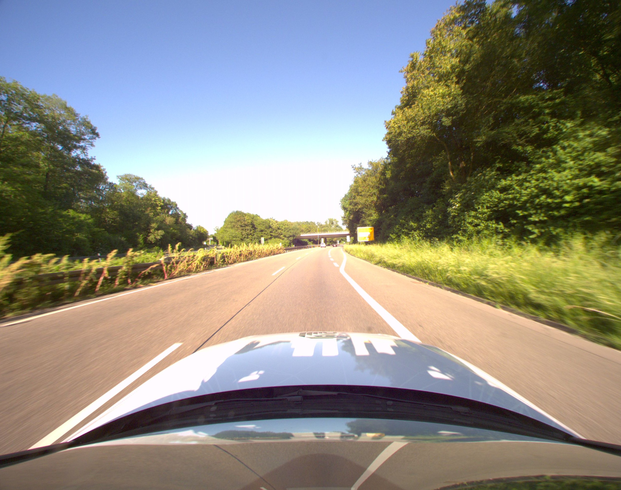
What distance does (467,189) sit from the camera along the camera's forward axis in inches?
537

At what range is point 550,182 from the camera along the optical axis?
824 centimetres

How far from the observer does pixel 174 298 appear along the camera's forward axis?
6.06m

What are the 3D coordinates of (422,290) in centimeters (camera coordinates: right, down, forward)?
(340, 146, 736)

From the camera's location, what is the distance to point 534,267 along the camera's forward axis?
5195mm

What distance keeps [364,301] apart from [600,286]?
4.18 m

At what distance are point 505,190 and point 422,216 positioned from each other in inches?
344

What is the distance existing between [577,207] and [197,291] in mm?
12577

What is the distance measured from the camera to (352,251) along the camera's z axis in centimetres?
3362

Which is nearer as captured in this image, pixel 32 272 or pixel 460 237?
pixel 32 272

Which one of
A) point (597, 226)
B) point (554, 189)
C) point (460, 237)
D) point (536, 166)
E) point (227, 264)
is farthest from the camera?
point (227, 264)

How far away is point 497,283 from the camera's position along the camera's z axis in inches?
239

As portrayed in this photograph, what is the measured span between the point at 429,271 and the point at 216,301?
7.90 meters

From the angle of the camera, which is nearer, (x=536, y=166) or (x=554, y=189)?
(x=554, y=189)

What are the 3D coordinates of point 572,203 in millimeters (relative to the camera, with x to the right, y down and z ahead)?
(8446, -1292, 7604)

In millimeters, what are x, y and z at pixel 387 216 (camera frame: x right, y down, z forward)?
(10132, -3823, 32606)

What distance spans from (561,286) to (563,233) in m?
5.01

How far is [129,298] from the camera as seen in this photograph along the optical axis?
5.93m

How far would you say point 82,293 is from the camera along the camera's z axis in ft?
20.7

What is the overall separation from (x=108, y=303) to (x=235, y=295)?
111 inches

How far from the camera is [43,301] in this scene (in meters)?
5.56

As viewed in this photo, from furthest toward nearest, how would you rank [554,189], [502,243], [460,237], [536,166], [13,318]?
[460,237] > [502,243] > [536,166] > [554,189] > [13,318]

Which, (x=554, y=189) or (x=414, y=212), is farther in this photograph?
(x=414, y=212)
